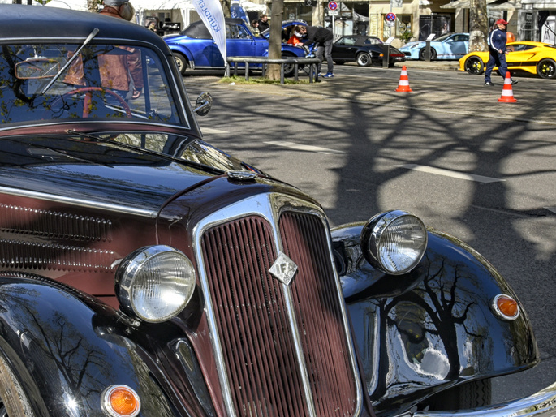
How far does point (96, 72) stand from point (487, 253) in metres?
4.01

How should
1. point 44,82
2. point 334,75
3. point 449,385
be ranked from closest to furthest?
point 449,385
point 44,82
point 334,75

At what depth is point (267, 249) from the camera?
3.19 m

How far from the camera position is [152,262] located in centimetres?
300

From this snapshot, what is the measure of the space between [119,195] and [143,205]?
14cm

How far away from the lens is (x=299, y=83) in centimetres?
2589

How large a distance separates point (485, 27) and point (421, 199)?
102 feet

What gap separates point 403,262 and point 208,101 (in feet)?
6.70

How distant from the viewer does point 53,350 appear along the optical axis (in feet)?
9.53

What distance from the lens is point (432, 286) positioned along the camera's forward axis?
3.87m

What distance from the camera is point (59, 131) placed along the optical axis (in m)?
4.20

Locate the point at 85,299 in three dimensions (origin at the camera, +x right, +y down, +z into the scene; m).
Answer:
(-0.60, 0.29, 3.14)

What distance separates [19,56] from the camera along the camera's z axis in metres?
4.31

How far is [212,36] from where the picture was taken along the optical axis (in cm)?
2540

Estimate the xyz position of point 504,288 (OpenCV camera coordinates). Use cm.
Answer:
(85, 31, 402)

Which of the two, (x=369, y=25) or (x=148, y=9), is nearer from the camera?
(x=148, y=9)

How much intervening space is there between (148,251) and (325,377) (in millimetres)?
727

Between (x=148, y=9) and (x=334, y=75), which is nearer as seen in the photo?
(x=334, y=75)

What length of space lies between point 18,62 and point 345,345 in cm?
195

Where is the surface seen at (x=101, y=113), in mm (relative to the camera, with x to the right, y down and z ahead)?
(-772, -416, 4390)

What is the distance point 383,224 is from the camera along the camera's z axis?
3.85 m

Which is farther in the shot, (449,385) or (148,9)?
(148,9)

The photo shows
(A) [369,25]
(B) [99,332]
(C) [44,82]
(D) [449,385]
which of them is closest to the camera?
(B) [99,332]
